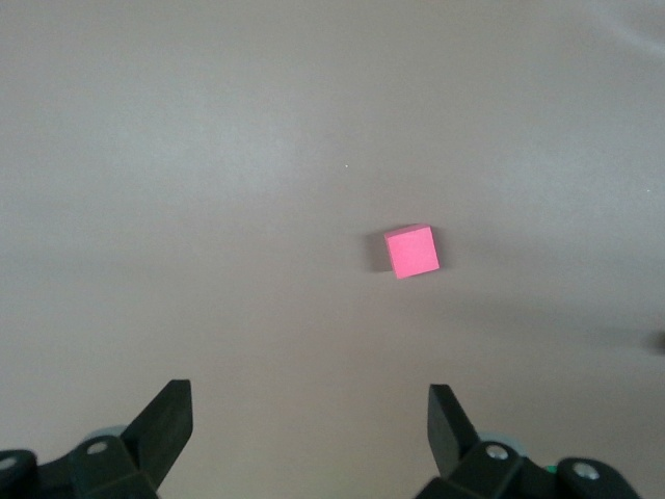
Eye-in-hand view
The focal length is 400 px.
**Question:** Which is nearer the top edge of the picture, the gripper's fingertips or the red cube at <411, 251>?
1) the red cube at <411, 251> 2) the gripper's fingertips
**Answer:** 1

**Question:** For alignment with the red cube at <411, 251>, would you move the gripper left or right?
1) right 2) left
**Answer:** 1

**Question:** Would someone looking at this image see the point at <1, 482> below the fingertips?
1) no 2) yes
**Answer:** 2

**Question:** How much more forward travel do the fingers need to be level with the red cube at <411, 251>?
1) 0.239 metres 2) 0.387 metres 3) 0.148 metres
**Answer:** 2

